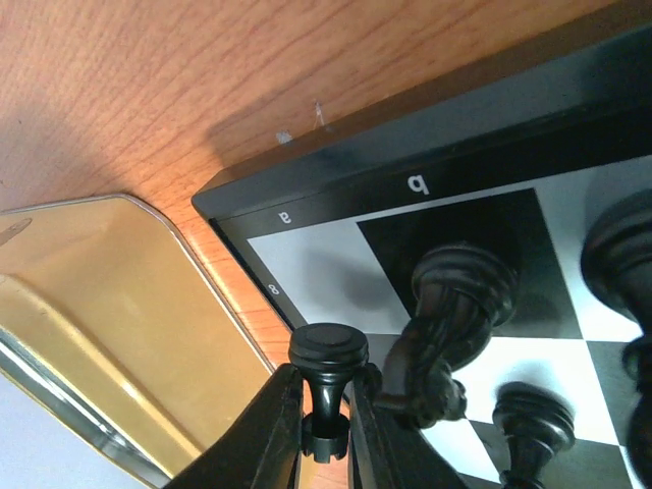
sideways alignment to the black pawn near [535, 422]: right 4.1 cm
distance camera to the black pawn near [535, 422]: 8.0 cm
